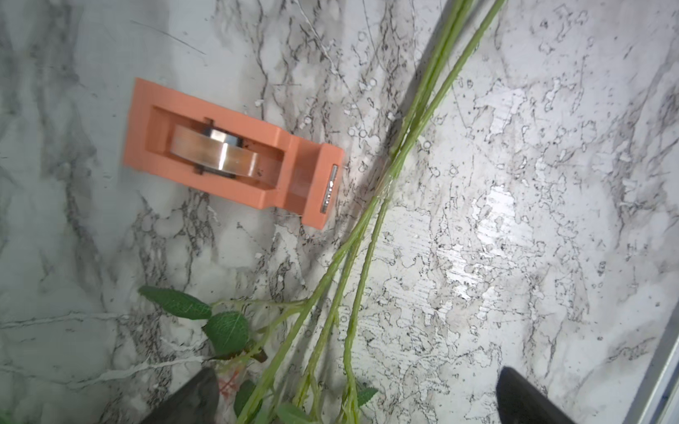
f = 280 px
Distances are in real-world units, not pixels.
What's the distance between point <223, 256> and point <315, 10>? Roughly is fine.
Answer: Roughly 0.17 m in a straight line.
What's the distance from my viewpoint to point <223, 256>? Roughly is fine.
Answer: 0.21 m or so.
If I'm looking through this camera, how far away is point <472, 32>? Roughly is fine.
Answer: It's 0.19 m away.
